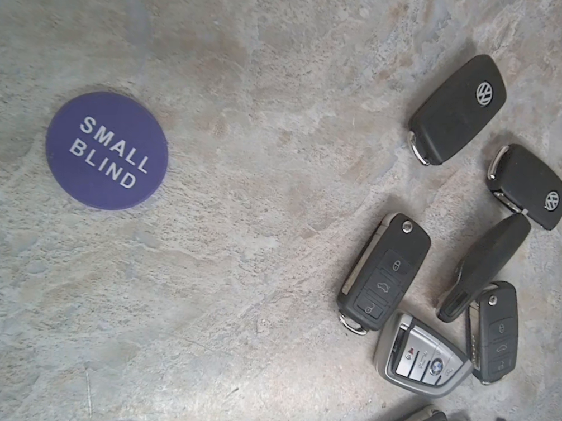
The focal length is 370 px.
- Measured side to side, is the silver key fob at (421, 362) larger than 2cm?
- Yes
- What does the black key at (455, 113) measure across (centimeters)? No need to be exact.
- Approx. 3cm
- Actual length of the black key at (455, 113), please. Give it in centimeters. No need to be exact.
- Approx. 7cm
